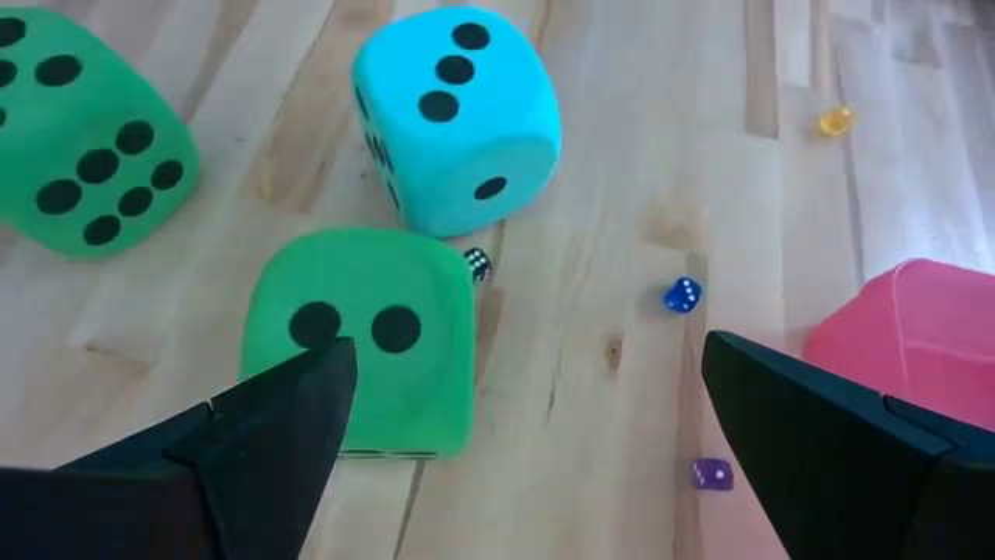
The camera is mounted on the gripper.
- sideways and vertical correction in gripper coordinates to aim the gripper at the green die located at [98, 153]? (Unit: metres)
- Left: 0.176 m, up: 0.031 m.
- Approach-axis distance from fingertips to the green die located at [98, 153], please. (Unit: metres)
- About 0.118 m.
